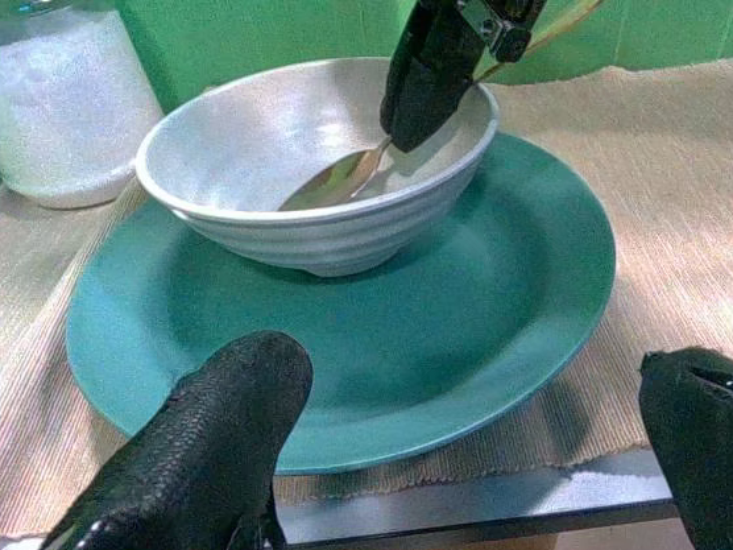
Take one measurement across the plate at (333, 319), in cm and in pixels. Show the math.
Real size ≈ 19.8 cm
Edge pixels: (73, 369), (613, 266)
Size in pixels = sqrt((613 - 73)^2 + (369 - 266)^2) = 550 px
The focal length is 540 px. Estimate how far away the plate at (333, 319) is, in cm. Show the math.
Distance = focal length * real size / size in pixels = 540 * 19.8 / 550 = 19.4 cm
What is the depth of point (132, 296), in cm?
22.5
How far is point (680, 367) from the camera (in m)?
0.089
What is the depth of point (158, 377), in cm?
19.8
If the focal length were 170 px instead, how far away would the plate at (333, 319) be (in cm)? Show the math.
Distance = focal length * real size / size in pixels = 170 * 19.8 / 550 = 6.1 cm
